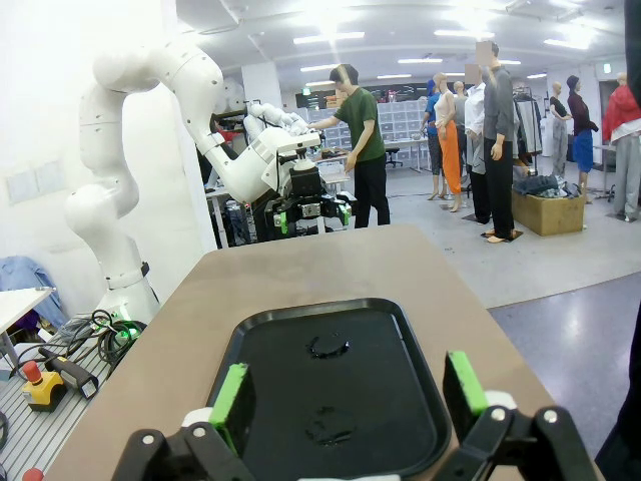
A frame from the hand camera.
Of point column 447, row 177 and point column 519, row 279, which sits deeper in the scene?
A: point column 519, row 279
B: point column 447, row 177
-> B
Tell me how far into the scene point column 529, row 309 sits, measured from the camera.
A: 2.00m
B: 4.21m
C: 0.95m
-> A
I need to know: is point column 388, row 294 nearer the camera than point column 216, row 41 is?
A: No
B: Yes
-> B
What's the range from the camera to point column 11, row 260?
A: 1.90m
B: 0.56m
C: 1.03m
D: 0.31m
-> A
Estimate the distance between the camera and point column 70, row 61.
A: 0.74m
B: 1.56m
C: 1.07m
D: 0.51m
-> B
